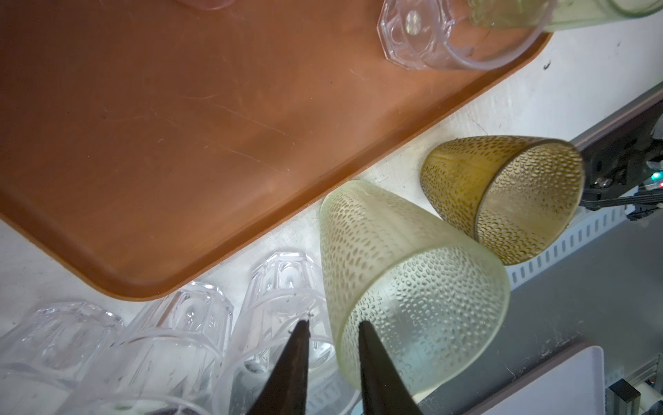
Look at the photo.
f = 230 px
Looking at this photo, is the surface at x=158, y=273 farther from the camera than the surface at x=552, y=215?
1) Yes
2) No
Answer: 1
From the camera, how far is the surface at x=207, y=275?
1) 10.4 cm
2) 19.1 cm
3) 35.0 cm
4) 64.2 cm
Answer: 2
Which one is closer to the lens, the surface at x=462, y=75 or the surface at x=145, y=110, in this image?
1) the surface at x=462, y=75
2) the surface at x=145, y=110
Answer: 2
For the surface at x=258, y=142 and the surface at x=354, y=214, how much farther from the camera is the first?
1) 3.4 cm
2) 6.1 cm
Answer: 1
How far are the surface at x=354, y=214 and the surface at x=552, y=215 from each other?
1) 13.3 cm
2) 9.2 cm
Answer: 1
